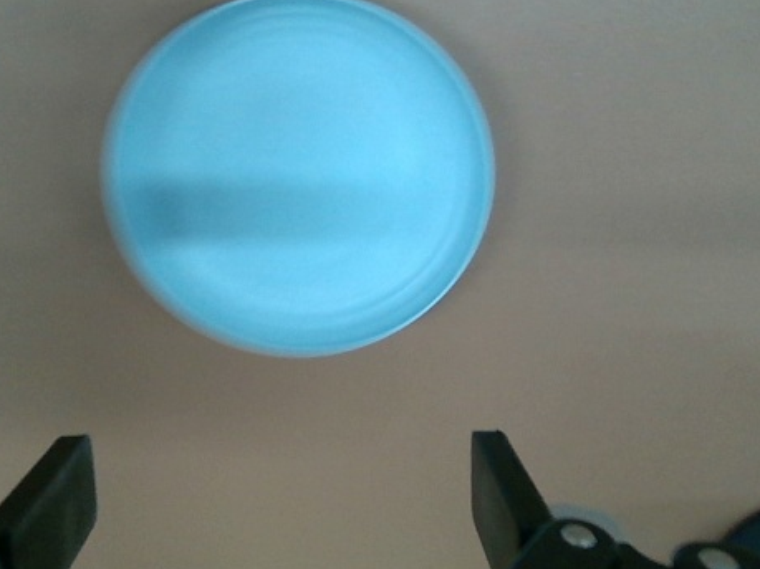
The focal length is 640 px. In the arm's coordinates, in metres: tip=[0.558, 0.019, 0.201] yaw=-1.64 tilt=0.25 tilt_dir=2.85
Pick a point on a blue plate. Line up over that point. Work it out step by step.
Blue plate: pixel (298, 154)
Spot straight below the gripper: (324, 183)
Offset right in the image ≈ -0.014 m
Offset up in the image ≈ 0.017 m
Image right, in the arm's axes = (cos(yaw), sin(yaw)) = (cos(-1.64), sin(-1.64)) = (-0.069, -0.998)
Image up, in the arm's axes = (-sin(yaw), cos(yaw)) = (0.998, -0.069)
Move = offset right × image right + offset up × image up = -0.014 × (-0.069, -0.998) + 0.017 × (0.998, -0.069) = (0.018, 0.013) m
Target = tip + move = (0.558, 0.019) + (0.018, 0.013) = (0.576, 0.032) m
Length of the move = √(0.018² + 0.013²) = 0.022 m
Lined up to begin with (within 0.02 m)? 0.022 ≥ 0.02, so no
